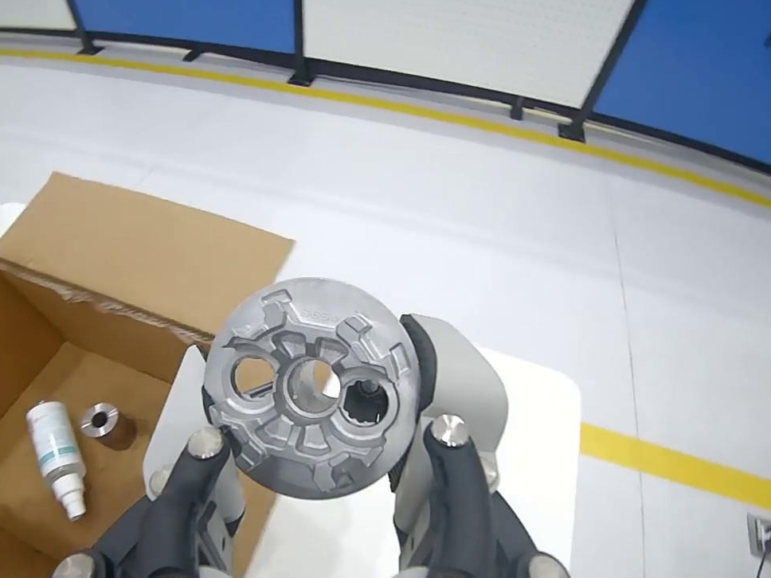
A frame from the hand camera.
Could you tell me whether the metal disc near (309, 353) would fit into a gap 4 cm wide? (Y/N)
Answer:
N
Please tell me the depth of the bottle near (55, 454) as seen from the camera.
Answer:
It's 37.7 cm away.
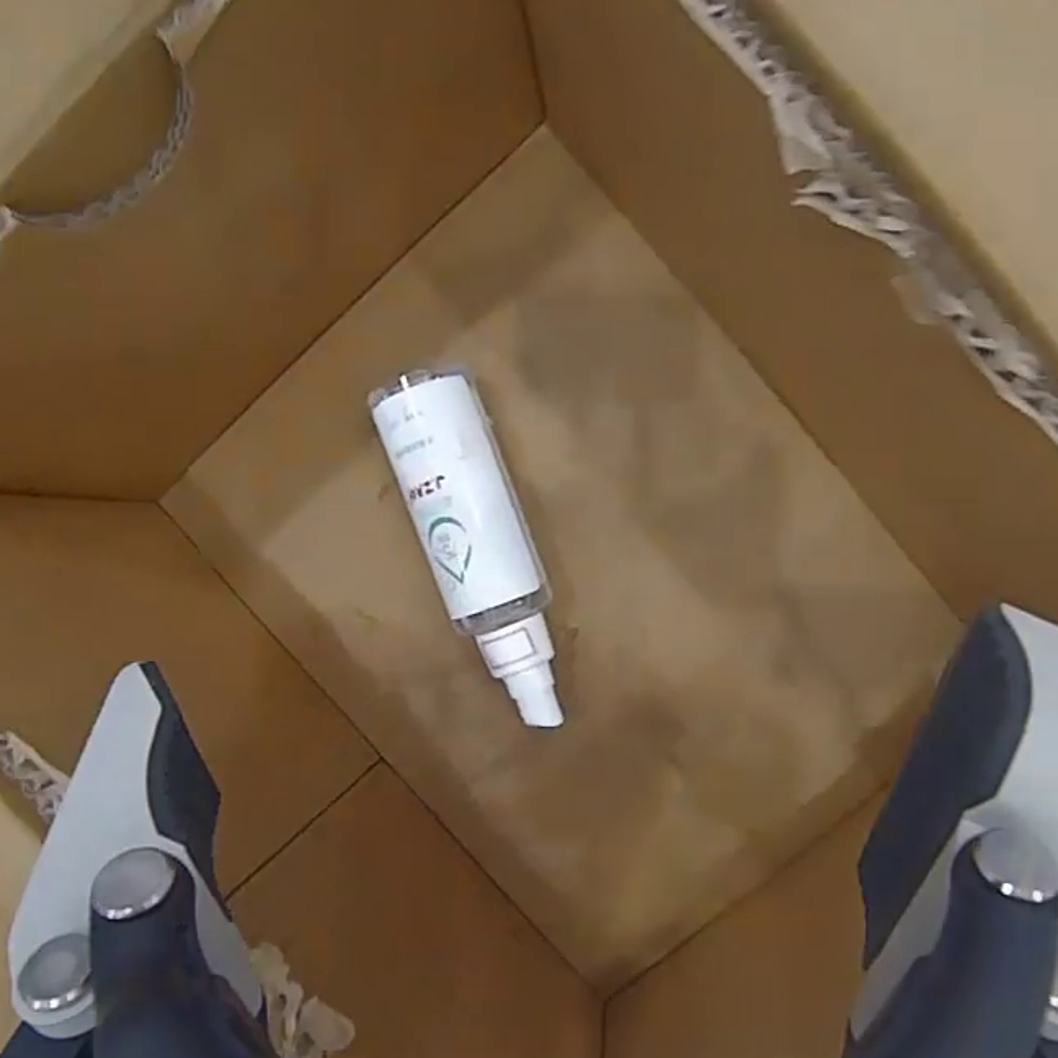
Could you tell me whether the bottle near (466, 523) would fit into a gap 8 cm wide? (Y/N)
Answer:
Y
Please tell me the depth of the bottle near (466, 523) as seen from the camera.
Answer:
It's 27.5 cm away.
